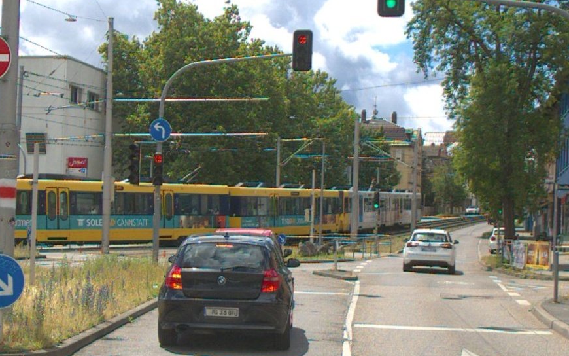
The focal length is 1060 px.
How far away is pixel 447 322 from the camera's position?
18327mm

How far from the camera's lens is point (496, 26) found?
150ft

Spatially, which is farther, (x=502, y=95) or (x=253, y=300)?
(x=502, y=95)

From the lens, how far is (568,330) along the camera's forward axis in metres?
16.5

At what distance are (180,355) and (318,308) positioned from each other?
310 inches

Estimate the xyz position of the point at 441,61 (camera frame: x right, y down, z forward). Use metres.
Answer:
(7.09, -5.00, 49.17)

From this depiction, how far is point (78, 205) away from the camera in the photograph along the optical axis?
54039 millimetres

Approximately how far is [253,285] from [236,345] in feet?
3.44

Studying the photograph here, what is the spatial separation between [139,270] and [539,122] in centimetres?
2687

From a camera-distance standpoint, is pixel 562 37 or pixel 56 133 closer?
pixel 562 37

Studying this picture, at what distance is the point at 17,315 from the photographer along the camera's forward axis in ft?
44.6

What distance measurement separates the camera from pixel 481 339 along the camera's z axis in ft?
50.9

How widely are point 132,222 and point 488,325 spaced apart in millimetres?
40715

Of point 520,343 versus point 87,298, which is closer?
point 520,343

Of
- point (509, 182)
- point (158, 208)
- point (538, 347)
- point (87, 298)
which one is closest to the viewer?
point (538, 347)

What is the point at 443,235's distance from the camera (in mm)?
37509

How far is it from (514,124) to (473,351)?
1301 inches

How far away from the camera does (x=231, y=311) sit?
13.0 metres

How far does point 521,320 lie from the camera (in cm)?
1893

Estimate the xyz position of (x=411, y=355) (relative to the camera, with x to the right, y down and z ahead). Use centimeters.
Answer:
(156, 210, 1324)

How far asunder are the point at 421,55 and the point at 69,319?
1393 inches

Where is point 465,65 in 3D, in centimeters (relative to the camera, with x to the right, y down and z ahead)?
(842, -502, 5078)

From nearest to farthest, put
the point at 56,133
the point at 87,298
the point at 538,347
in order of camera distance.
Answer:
the point at 538,347, the point at 87,298, the point at 56,133
